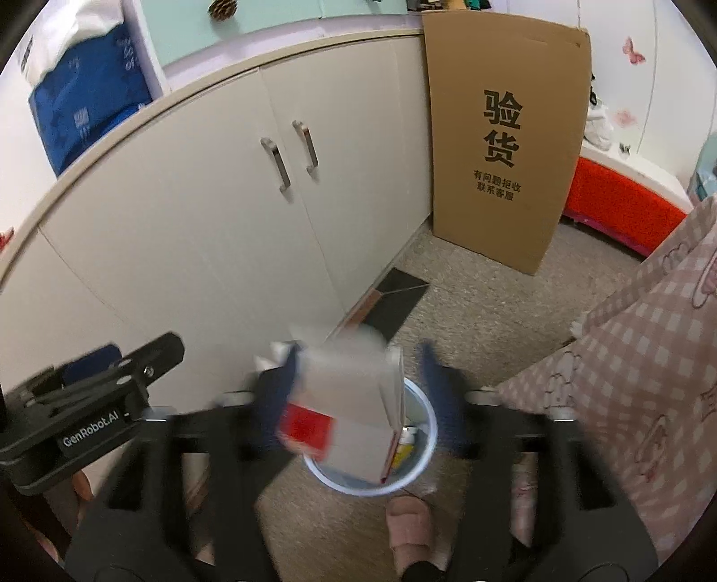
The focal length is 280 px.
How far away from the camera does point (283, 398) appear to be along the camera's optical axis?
8.1 centimetres

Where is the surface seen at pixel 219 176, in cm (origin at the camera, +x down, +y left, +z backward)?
(-14.4, 20.4, -34.4)

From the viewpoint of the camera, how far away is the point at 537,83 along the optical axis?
43.0 cm

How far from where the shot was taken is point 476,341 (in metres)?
0.756

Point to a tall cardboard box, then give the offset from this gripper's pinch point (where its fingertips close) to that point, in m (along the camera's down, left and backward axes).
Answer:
[502, 134], offset (-0.415, -0.380, -0.473)

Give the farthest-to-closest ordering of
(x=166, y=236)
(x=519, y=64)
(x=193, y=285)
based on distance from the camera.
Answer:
(x=519, y=64) → (x=193, y=285) → (x=166, y=236)

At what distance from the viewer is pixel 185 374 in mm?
412

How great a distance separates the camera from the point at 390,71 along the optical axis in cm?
51.8

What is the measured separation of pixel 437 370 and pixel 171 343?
0.129 meters

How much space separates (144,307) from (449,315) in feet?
2.601

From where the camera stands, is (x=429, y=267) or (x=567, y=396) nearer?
(x=567, y=396)

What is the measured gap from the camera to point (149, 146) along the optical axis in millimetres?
239

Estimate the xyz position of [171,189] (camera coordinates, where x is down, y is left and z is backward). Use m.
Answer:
(-0.115, 0.251, -0.291)

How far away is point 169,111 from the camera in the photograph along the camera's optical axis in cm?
23.8

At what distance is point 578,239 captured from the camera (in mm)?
916

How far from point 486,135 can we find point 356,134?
1.242ft

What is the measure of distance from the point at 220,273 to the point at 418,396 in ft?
1.313

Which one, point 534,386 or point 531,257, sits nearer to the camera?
point 534,386

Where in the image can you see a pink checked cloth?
(650, 367)
